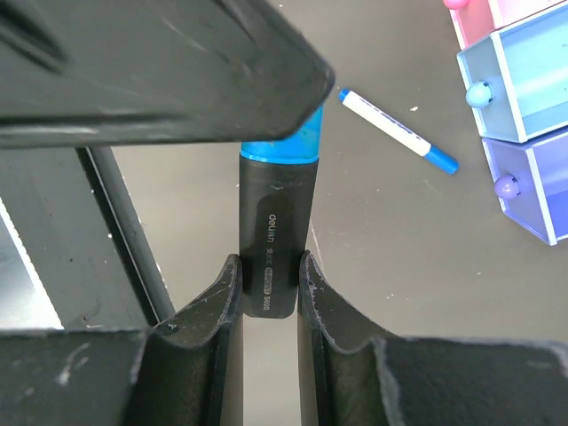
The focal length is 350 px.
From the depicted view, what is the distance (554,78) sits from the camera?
0.918 ft

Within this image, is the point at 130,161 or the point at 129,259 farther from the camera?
the point at 129,259

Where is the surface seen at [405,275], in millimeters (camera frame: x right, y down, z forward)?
(121, 59, 345)

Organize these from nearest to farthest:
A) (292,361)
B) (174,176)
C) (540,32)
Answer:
(292,361) → (540,32) → (174,176)

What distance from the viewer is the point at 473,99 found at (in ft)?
0.856

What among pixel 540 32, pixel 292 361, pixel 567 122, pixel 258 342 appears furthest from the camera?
pixel 540 32

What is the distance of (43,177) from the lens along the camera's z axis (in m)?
0.384

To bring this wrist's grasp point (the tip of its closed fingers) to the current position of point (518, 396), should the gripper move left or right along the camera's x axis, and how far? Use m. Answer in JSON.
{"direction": "right", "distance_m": 0.025}

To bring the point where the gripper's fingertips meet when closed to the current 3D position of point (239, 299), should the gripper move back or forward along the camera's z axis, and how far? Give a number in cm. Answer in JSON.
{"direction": "back", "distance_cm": 5.4}

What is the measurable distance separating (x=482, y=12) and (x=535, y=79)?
0.304 feet

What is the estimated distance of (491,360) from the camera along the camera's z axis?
33mm

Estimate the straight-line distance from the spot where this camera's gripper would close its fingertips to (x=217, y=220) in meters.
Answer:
0.226

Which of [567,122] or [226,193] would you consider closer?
[567,122]

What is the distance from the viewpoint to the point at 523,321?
0.336 meters

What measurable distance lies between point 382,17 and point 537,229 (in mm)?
211

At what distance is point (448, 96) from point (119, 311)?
0.420 m

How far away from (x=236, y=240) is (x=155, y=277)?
4.54 inches

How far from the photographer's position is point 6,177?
394 millimetres

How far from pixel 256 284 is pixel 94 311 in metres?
0.393

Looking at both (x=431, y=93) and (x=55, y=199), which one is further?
(x=55, y=199)

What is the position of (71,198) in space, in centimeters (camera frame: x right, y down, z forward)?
(-23.7, -2.0, 38.5)

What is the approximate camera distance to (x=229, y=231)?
0.366 metres

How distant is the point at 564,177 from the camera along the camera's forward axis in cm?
29.6

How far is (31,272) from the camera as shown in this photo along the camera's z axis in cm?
42.2

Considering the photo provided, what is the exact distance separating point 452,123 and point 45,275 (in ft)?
1.567

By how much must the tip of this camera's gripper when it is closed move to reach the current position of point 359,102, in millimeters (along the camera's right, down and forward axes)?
(70, -120, 155)

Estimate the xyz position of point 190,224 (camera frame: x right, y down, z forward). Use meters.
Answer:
(-0.100, 0.010, 0.372)
